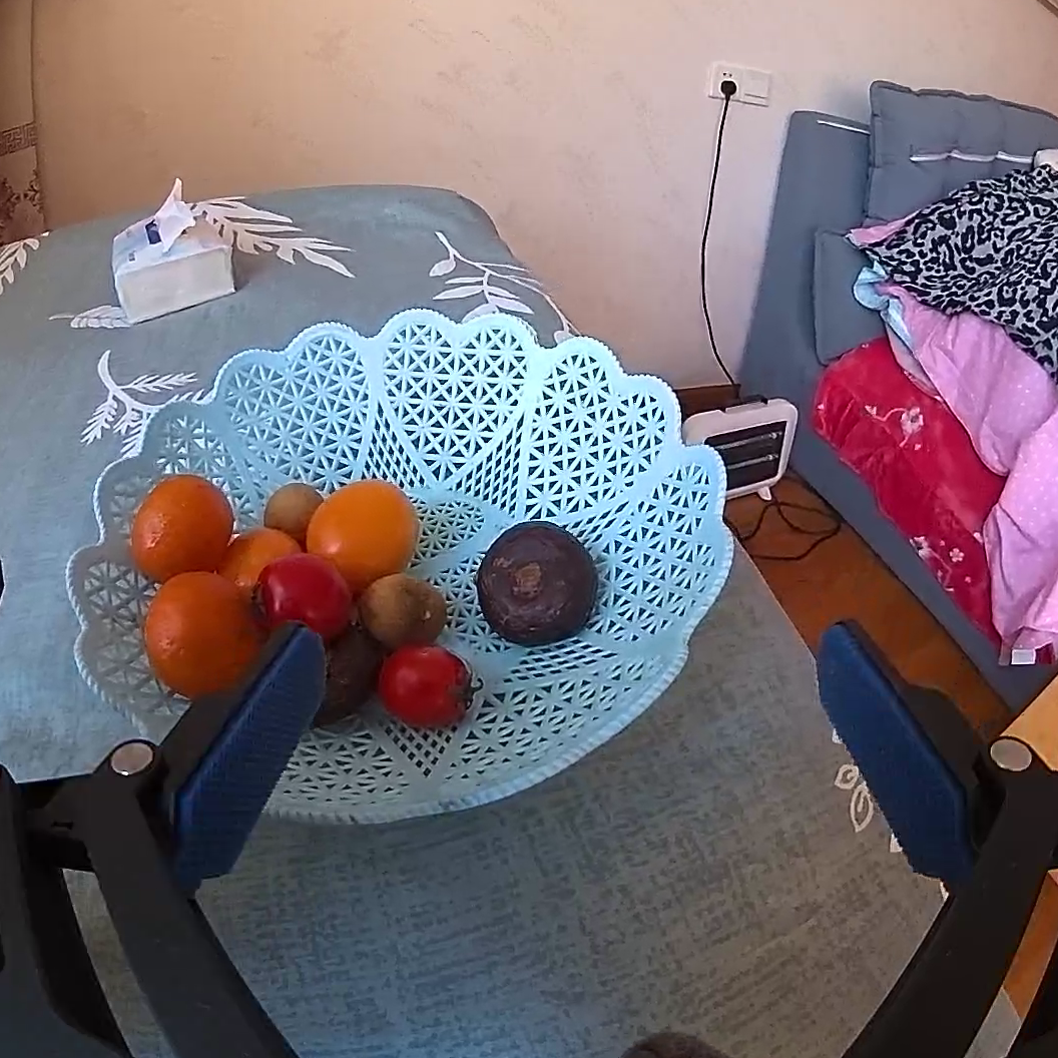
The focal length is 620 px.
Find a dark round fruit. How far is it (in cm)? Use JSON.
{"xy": [535, 578], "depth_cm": 19.1}
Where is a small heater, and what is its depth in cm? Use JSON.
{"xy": [752, 438], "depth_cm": 134.4}
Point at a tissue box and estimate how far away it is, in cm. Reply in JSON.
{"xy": [173, 280], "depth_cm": 37.2}
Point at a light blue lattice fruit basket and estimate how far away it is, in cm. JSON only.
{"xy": [497, 429], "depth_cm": 26.2}
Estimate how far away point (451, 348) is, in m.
0.265
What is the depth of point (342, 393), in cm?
25.9
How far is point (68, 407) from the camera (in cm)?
28.4
